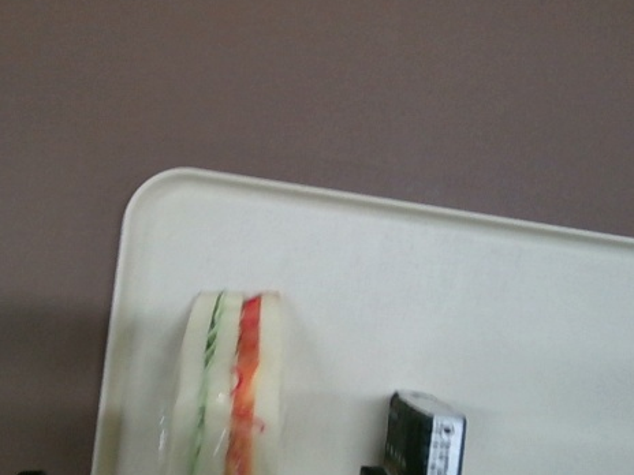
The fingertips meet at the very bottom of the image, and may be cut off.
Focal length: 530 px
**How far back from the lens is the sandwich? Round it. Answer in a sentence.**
Seen from the camera, the sandwich lies at a depth of 23 cm.

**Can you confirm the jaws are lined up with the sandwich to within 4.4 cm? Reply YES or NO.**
YES

